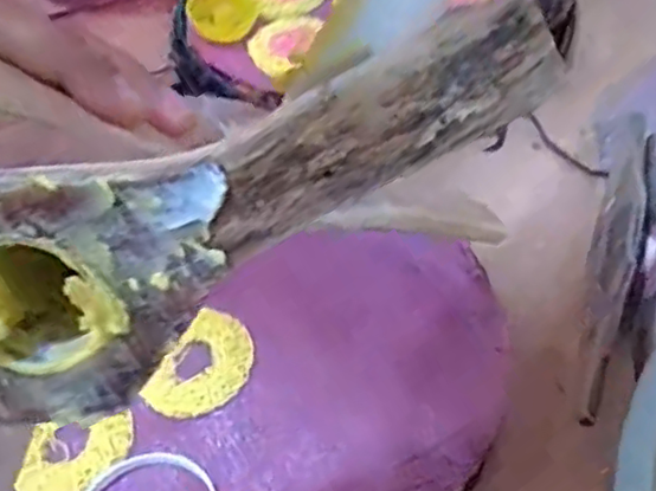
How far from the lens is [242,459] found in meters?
0.486

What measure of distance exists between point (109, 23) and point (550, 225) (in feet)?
1.627

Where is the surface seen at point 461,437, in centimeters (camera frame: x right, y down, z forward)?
(8.5, 12.2, 46.8)

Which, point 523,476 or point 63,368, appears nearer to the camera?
point 63,368

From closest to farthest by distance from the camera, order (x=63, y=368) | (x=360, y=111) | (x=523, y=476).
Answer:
(x=360, y=111), (x=63, y=368), (x=523, y=476)

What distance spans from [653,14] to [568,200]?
0.228 m

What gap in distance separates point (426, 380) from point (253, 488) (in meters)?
0.131

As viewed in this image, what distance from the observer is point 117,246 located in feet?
0.593

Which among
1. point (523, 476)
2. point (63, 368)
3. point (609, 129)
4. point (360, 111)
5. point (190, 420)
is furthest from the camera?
point (609, 129)

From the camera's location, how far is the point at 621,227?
0.485 metres

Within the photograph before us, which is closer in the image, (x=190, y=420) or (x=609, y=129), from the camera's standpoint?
(x=190, y=420)

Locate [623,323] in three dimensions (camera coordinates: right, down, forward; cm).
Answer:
(18.3, 4.8, 44.8)

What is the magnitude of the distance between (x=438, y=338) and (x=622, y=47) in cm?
33.8

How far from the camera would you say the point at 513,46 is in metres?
0.157

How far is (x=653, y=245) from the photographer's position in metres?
0.484

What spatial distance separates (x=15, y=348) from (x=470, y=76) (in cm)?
13.2

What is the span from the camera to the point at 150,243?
0.180 metres

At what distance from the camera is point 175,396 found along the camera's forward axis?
1.668 ft

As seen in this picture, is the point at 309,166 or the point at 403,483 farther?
the point at 403,483

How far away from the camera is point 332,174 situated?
0.172 meters

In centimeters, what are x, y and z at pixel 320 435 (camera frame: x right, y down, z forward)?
(-0.5, 12.5, 49.2)

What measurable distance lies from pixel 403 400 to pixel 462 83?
0.361 metres

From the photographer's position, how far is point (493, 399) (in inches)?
18.71
